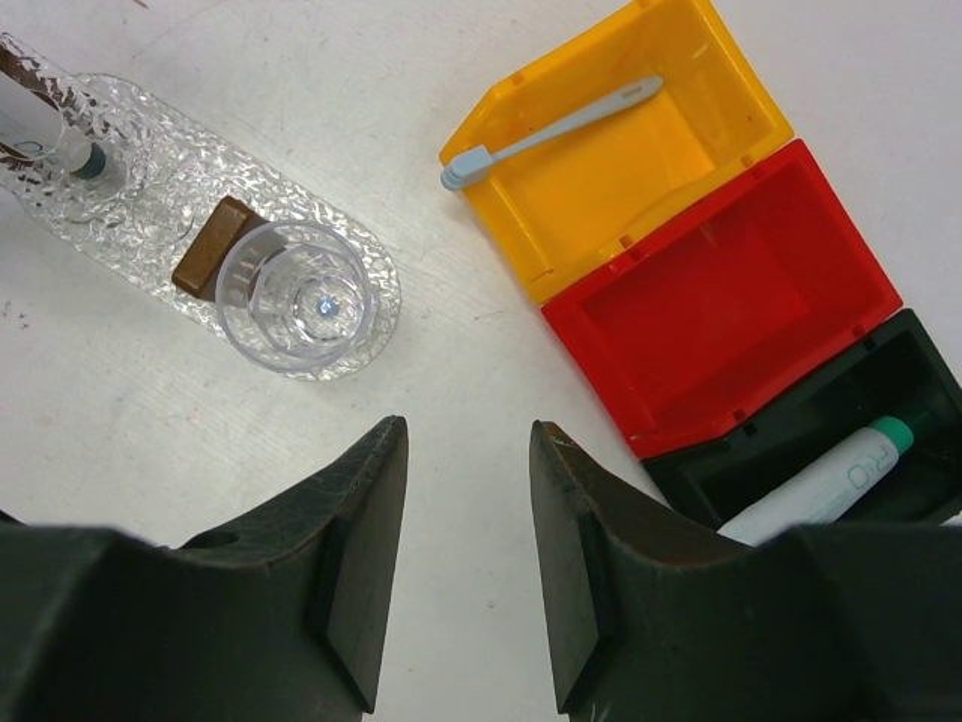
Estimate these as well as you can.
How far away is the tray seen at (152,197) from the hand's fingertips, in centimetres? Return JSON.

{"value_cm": 36.2}

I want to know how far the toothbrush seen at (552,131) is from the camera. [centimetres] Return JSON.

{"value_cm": 38.3}

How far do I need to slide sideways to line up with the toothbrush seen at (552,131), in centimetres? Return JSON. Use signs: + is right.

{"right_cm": 5.1}

